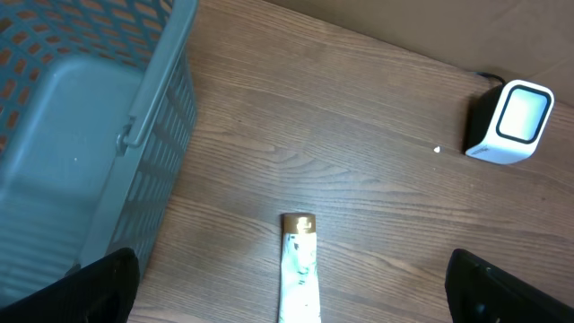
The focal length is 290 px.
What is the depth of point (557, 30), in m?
0.419
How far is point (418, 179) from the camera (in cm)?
50.6
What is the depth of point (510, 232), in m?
0.514
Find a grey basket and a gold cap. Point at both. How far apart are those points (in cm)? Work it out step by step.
Grey basket: at (99, 106), depth ~ 45.6 cm
Gold cap: at (298, 222), depth ~ 43.0 cm
Offset across the image ~ 36.0 cm
Depth offset = 45.6 - 43.0 = 2.6 cm
Straight-line distance = sqrt(offset across the image**2 + depth offset**2) = sqrt(36.0**2 + 2.6**2) = 36.1 cm
